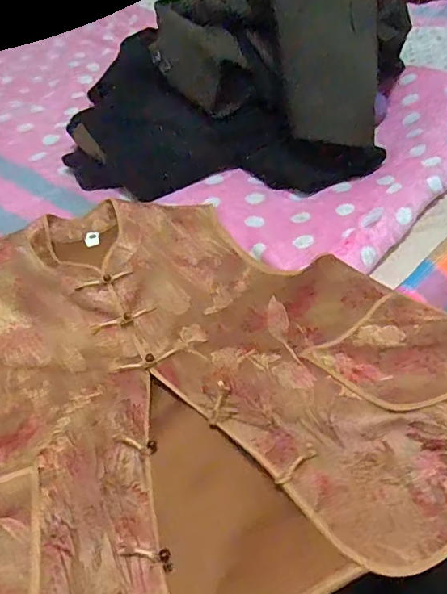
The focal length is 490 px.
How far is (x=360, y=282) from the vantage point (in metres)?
0.524

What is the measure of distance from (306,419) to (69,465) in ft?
0.641

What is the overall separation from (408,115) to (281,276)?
52.7 centimetres

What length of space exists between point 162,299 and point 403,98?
67.5cm

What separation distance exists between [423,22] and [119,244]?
881mm

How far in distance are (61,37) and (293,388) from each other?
1315mm

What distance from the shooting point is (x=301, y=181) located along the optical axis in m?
0.807

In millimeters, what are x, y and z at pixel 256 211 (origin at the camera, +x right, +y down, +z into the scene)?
(51, -131, 750)

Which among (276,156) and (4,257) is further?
(276,156)

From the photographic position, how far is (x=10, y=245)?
632mm

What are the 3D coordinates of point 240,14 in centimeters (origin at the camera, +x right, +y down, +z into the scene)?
(2.9, -48.6, 84.0)

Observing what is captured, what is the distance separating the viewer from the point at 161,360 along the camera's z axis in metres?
0.515

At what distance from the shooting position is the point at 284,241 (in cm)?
69.6

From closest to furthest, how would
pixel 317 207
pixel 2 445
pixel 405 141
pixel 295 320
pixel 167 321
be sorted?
pixel 2 445
pixel 295 320
pixel 167 321
pixel 317 207
pixel 405 141

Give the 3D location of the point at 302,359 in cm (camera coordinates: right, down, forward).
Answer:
(7.2, 5.7, 44.3)

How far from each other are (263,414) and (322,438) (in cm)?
5.7

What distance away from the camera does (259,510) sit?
17.77 inches

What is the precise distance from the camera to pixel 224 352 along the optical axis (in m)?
0.494

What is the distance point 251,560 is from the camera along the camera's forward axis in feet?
1.414

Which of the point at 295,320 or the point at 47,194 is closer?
the point at 295,320

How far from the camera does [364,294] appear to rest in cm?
50.0

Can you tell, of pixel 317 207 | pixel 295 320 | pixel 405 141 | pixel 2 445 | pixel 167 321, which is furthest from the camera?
pixel 405 141

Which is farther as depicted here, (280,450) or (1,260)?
(1,260)
